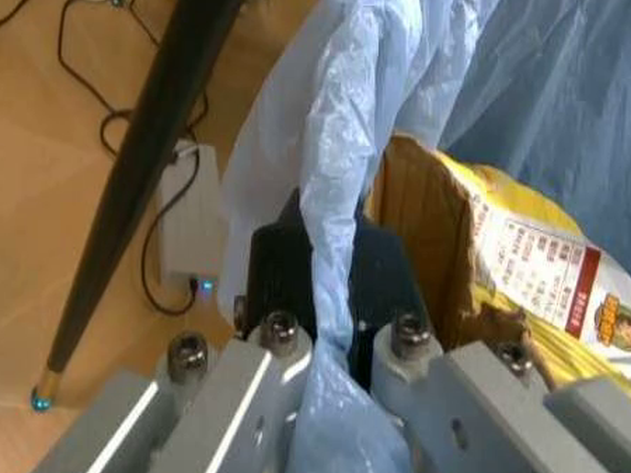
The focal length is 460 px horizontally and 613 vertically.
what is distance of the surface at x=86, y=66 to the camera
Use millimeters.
Roughly 973 mm.
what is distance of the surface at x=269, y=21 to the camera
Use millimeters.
Roughly 1428 mm.
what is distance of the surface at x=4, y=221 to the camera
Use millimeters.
Roughly 754 mm.
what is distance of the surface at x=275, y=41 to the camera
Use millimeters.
Roughly 1402 mm.
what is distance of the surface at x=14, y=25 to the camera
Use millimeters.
Roughly 910 mm.
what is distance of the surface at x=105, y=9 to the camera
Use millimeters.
Roughly 1069 mm.
